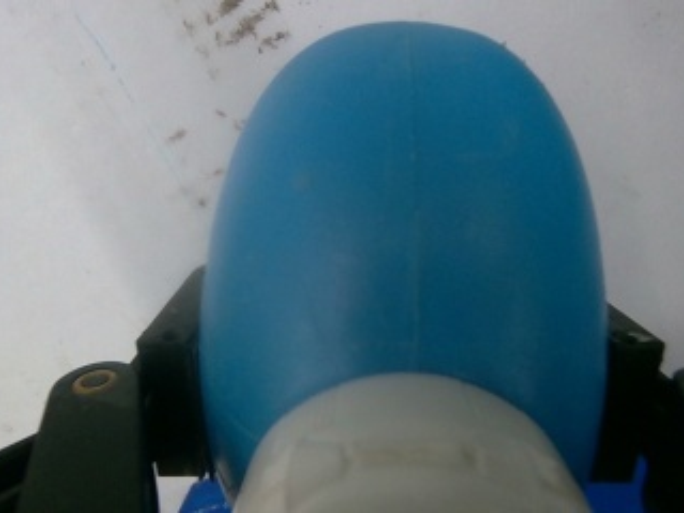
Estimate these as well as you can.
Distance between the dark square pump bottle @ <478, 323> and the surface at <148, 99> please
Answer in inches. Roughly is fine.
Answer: I can't find the dark square pump bottle in this picture.
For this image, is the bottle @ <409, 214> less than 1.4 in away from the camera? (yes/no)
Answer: no
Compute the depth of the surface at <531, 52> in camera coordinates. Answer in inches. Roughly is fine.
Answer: 7 in
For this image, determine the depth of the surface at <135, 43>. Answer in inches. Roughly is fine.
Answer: 8 in
